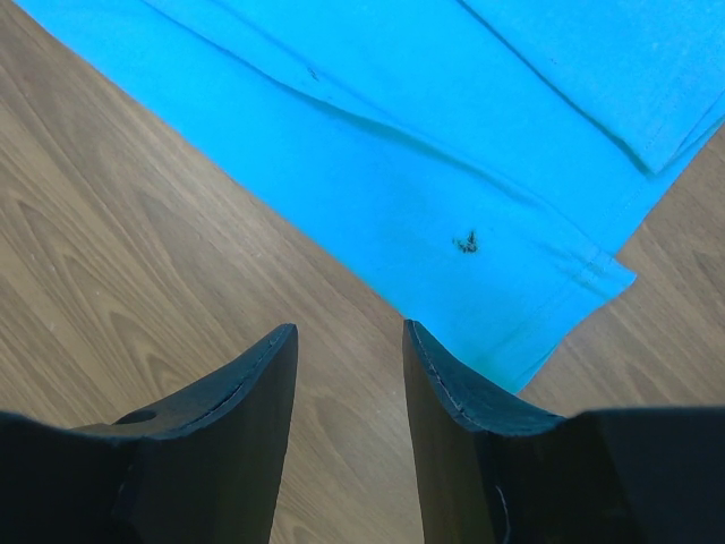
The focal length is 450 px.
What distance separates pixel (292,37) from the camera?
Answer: 23.1 centimeters
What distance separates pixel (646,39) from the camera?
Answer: 20.3 centimeters
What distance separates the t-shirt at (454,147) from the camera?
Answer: 22.5 centimeters
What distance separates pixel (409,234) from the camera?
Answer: 23.5 centimeters
